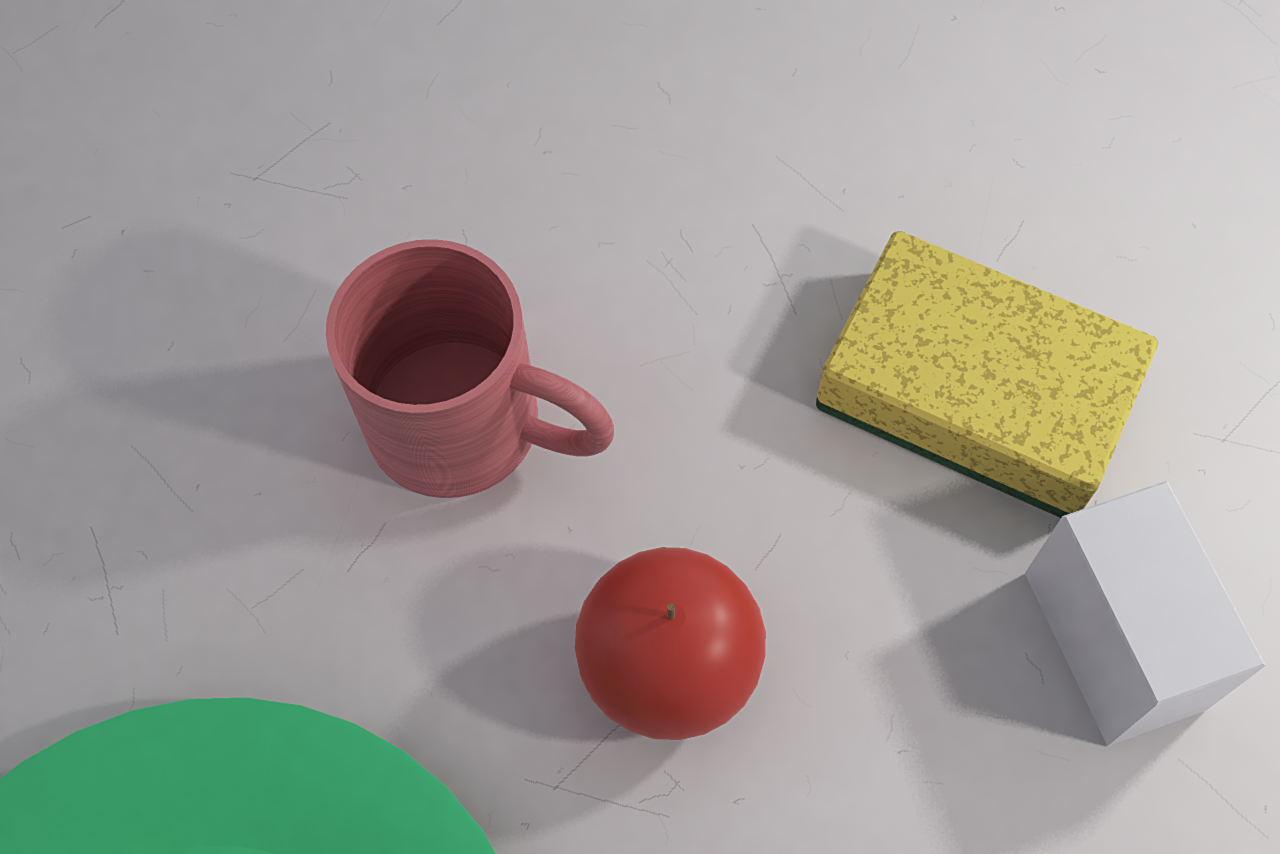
Depth estimate for the mug at x=441, y=351, please. Answer in centimeters. Just the number.
61.7
What's nearer the camera in this picture, point x=482, y=198 or the box at x=1140, y=613?
box at x=1140, y=613
So how far away from us is the sponge at x=986, y=375 in this picture in centimeters? Just the number.
57.6
Please report the distance between the lens and point x=736, y=639. Answer in centimeters. Just the number.
51.3
Estimate the distance between the camera and point x=90, y=833. Answer in centimeters. Just the number.
53.3
Find the depth of point x=565, y=831. Answer in centimeters. Just the number.
54.1
